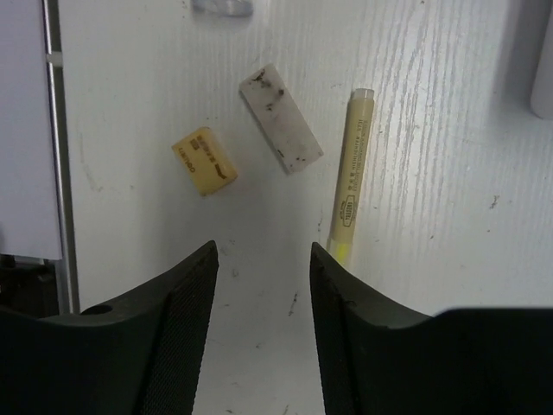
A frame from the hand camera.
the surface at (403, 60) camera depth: 17.1 cm.
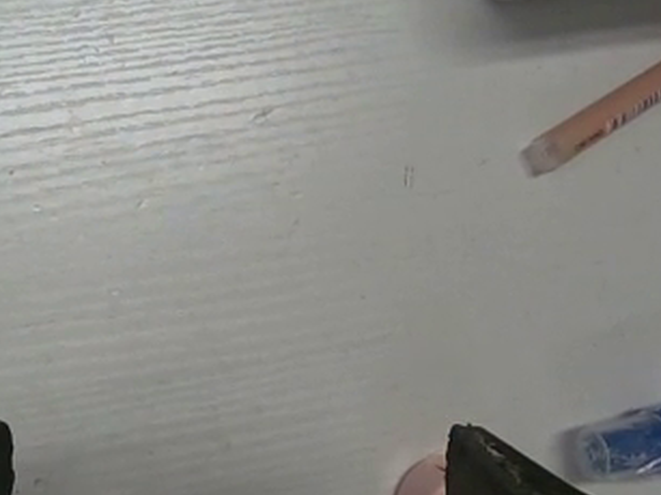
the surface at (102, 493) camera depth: 23.4 cm.
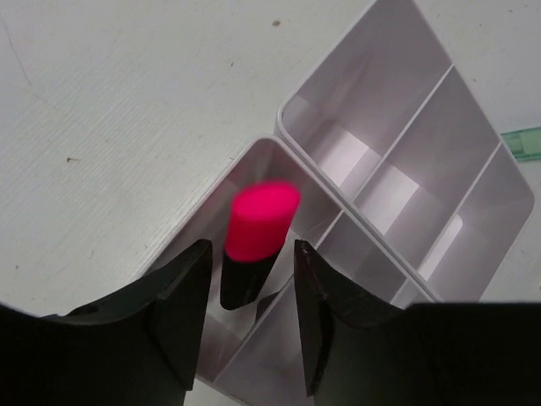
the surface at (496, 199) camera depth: 23.3 cm.
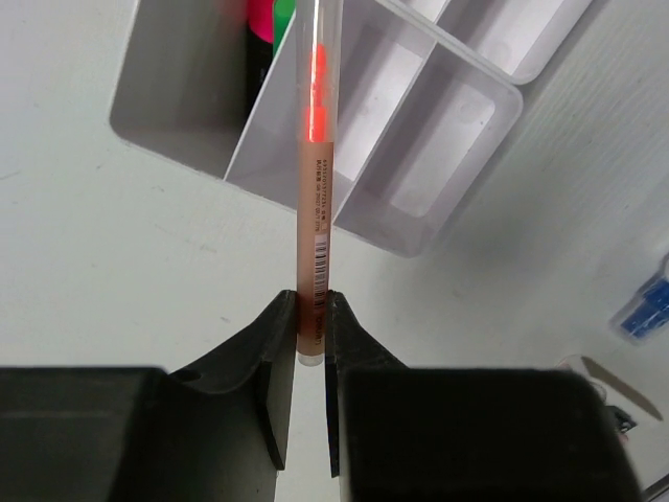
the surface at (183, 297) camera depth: 35.8 cm.
